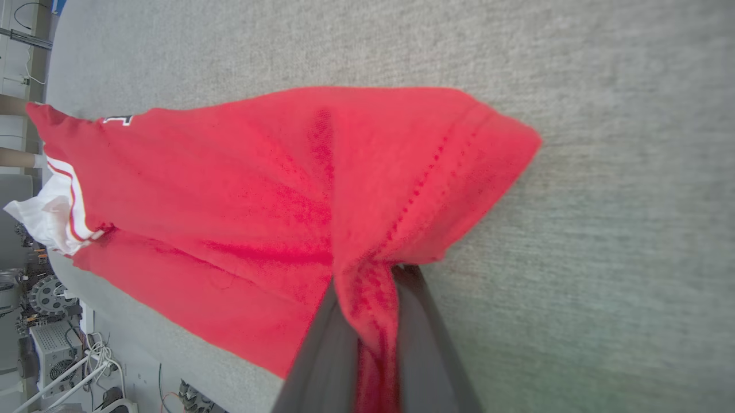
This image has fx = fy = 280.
**Question:** Answer this for the image: the point at (x=116, y=245) closer to the camera than the point at (x=616, y=235)?
**Answer:** nope

**Question:** Which is the far one, the point at (x=660, y=372) or the point at (x=119, y=136)?
**Answer:** the point at (x=119, y=136)

**Question:** What is the direct line distance between the point at (x=616, y=235) and the point at (x=660, y=372) in cm?
**Answer:** 4.0cm

**Question:** between the point at (x=124, y=246) and the point at (x=658, y=140) which is further from camera
**Answer:** the point at (x=124, y=246)

**Question:** Please determine how far apart the point at (x=658, y=140) and the point at (x=116, y=245) are. In cm, please.
**Answer:** 32.5cm

**Question:** What's the distance from my viewpoint to the point at (x=153, y=332) in cm?
**Answer:** 23.5cm

**Question:** what's the real distance the point at (x=124, y=246) to the point at (x=153, y=332)
In cm, please.
**Answer:** 7.8cm

